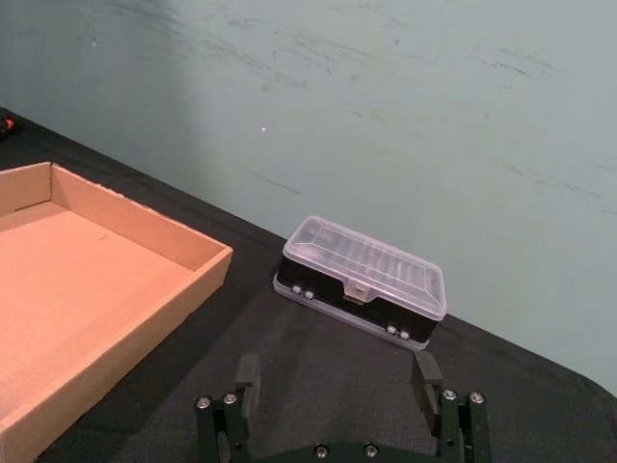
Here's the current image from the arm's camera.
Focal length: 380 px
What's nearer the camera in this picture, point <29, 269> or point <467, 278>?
Point <29, 269>, by the look of it.
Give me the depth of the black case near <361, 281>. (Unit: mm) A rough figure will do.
I'd say 330 millimetres.
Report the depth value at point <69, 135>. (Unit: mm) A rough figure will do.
858 millimetres from the camera.
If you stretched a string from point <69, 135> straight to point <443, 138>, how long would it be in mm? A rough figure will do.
Just about 805 millimetres.
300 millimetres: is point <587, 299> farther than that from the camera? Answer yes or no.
yes
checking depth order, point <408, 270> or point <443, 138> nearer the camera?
The closer one is point <408, 270>.
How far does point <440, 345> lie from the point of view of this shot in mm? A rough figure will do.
Approximately 365 millimetres.
